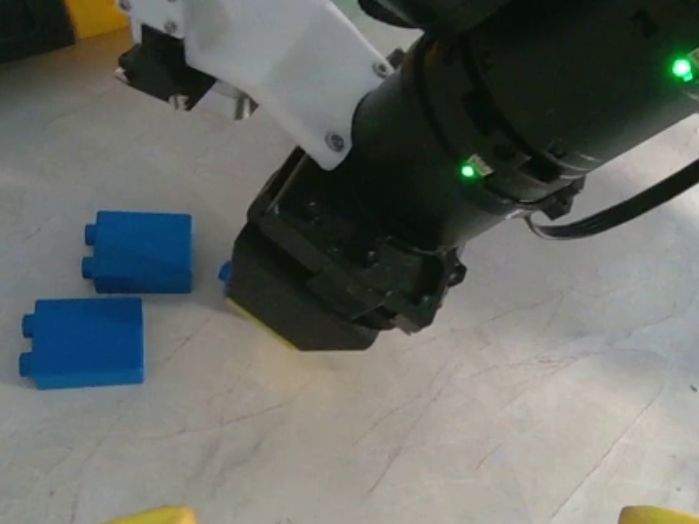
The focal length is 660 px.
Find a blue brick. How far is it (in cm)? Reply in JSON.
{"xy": [87, 339], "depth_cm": 24.8}
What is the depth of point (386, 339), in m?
0.303
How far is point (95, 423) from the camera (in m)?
0.249
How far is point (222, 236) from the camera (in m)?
0.304
